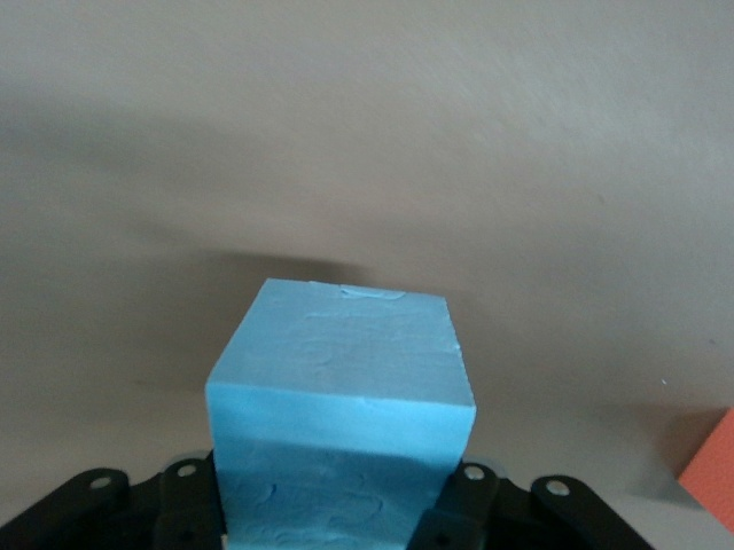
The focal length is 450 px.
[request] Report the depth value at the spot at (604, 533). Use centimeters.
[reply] 9.2cm
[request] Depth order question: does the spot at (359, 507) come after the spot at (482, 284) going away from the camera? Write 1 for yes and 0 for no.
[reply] 0
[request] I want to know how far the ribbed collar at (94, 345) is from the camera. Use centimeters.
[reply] I can't see the ribbed collar here.
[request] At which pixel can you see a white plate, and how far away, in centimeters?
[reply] I can't spot any white plate.
